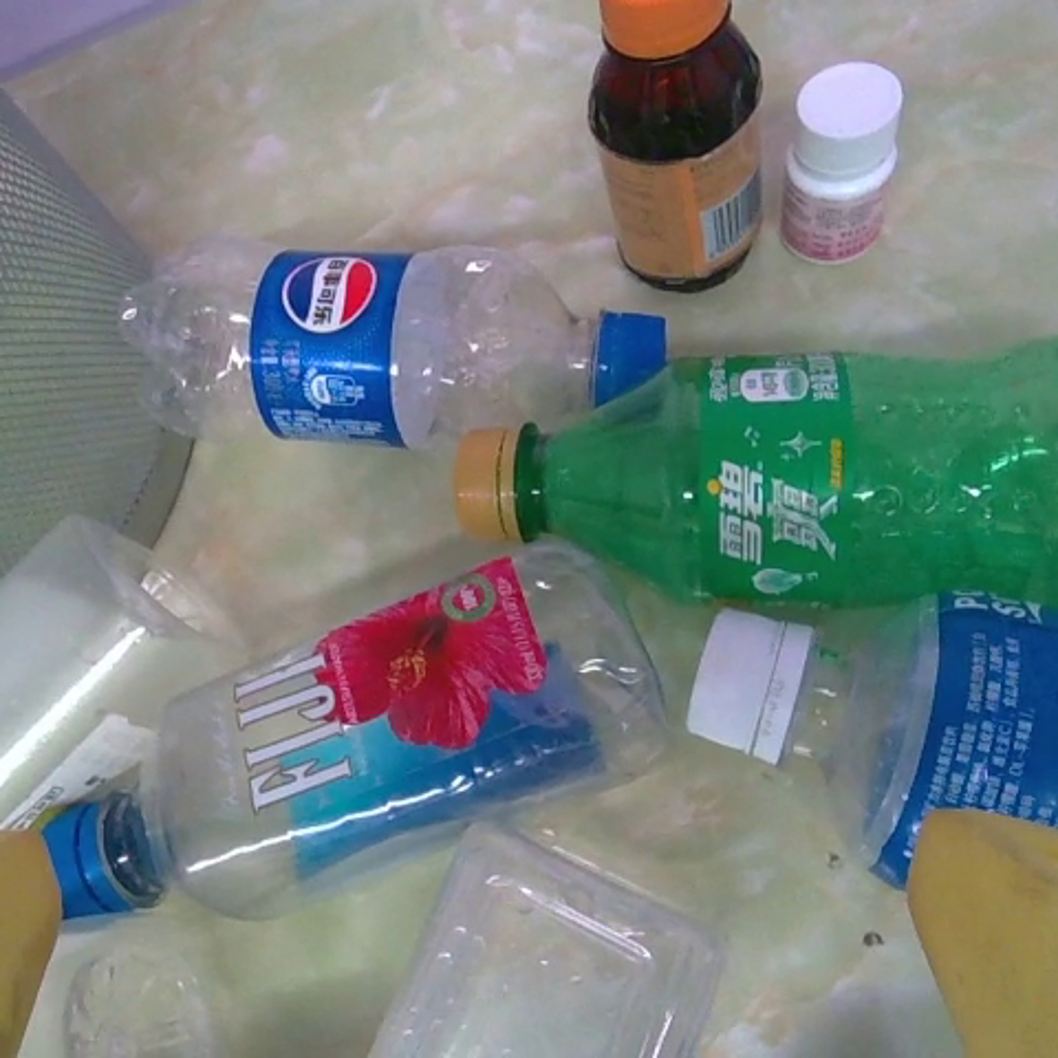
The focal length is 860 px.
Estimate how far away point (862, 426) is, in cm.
17.7
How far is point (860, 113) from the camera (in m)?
0.22
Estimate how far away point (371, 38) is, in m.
0.35
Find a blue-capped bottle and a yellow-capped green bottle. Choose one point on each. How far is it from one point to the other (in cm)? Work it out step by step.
Blue-capped bottle: pixel (402, 351), depth ≈ 22.8 cm
Yellow-capped green bottle: pixel (858, 479), depth ≈ 17.6 cm
Difference in the image plane ≈ 10.4 cm
Depth difference = 22.8 - 17.6 = 5.2 cm
Distance = √(difference in the image plane² + depth difference²) = √(10.4² + 5.2²) = 11.6 cm
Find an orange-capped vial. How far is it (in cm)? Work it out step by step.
Pixel: (675, 93)
Opposite edges: (601, 146), (759, 143)
Apparent size = √((759 - 601)² + (146 - 143)²) = 158 px
Real size ≈ 4.1 cm
Distance = focal length × real size / apparent size = 860 × 4.1 / 158 = 22.3 cm
